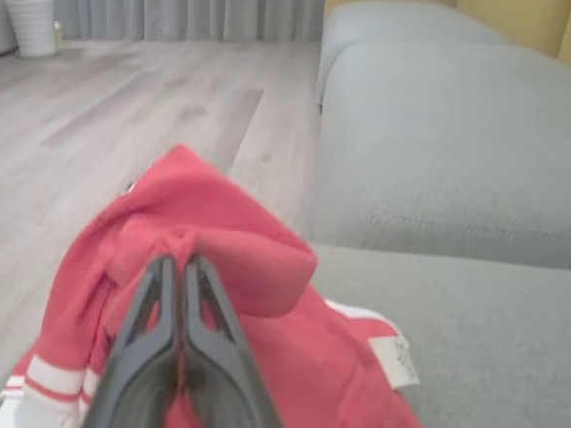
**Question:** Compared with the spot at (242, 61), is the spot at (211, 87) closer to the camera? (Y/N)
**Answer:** Y

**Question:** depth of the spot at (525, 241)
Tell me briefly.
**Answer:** Approximately 0.58 metres.

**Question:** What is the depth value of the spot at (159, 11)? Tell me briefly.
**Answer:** I'd say 3.61 metres.

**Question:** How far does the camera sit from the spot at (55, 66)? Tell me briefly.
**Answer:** The spot at (55, 66) sits about 2.80 metres away.

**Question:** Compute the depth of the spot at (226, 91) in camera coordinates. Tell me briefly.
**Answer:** Approximately 2.36 metres.

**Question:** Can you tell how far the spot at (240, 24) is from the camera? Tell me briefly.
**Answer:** I'd say 3.63 metres.

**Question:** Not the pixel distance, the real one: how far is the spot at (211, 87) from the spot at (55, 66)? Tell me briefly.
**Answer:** I'd say 1.15 metres.

